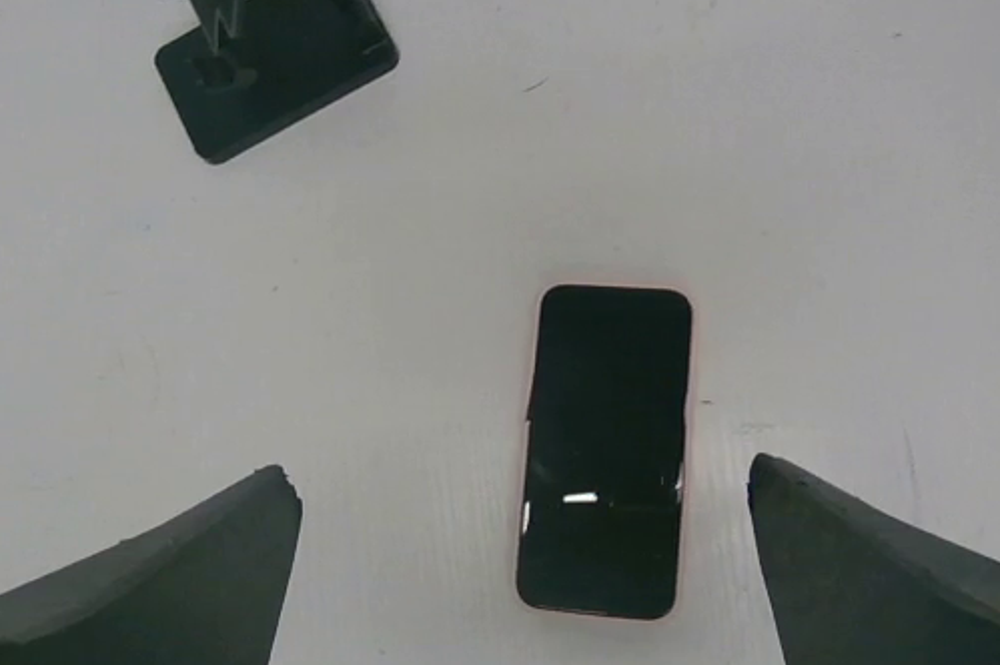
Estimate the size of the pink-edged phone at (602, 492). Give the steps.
Physical size ≈ 14.4 cm
Edges: (594, 614), (617, 286)
Apparent size = √((617 - 594)² + (614 - 286)²) = 329 px
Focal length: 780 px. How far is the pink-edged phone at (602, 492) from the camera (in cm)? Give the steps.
Depth = focal length · physical size / apparent size = 780 · 14.4 / 329 = 34.1 cm
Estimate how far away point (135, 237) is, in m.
0.39
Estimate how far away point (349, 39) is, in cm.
38.5
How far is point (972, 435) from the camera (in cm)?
33.5
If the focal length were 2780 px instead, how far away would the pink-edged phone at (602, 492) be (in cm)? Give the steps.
Depth = focal length · physical size / apparent size = 2780 · 14.4 / 329 = 121.7 cm
